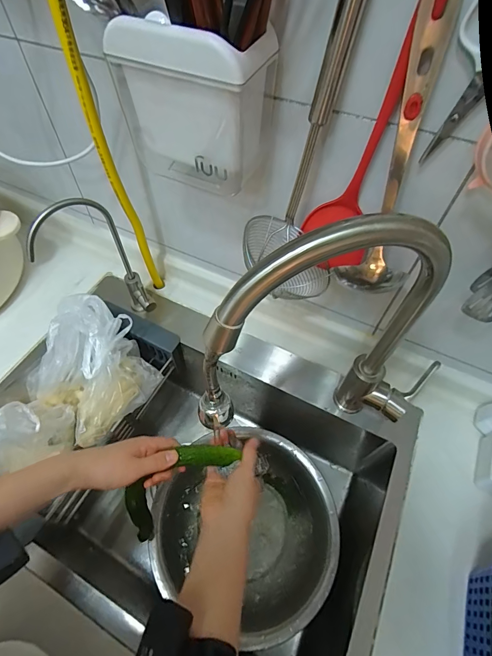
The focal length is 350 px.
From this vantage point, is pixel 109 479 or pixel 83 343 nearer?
pixel 109 479

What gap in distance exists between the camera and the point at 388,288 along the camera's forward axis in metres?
0.440

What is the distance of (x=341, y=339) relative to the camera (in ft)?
1.977

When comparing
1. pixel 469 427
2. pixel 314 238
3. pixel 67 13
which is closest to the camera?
pixel 314 238

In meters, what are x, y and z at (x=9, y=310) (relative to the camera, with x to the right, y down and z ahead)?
(-0.453, -0.035, 0.646)

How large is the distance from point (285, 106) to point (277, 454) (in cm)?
53.3

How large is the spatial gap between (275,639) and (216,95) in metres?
0.652

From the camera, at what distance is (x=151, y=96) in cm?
34.0

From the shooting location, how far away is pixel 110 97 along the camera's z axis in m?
0.467

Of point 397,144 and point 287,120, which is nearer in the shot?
point 397,144

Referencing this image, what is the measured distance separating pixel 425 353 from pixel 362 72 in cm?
40.0

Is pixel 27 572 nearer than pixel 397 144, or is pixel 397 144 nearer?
pixel 397 144

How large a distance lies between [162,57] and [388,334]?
0.358 metres

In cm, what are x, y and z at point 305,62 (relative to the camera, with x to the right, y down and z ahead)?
(5.9, -26.4, 33.7)

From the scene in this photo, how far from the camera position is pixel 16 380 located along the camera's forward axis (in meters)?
0.564

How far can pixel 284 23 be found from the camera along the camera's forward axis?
311 mm

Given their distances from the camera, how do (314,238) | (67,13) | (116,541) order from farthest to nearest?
(116,541)
(67,13)
(314,238)

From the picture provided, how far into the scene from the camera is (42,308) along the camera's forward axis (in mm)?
663

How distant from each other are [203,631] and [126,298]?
54.3 centimetres

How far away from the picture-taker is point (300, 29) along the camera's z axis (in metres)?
0.311

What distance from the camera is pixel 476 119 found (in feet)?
1.010

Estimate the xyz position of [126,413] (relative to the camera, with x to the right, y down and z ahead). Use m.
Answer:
(-0.196, 0.139, 0.562)

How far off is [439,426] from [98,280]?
2.224ft
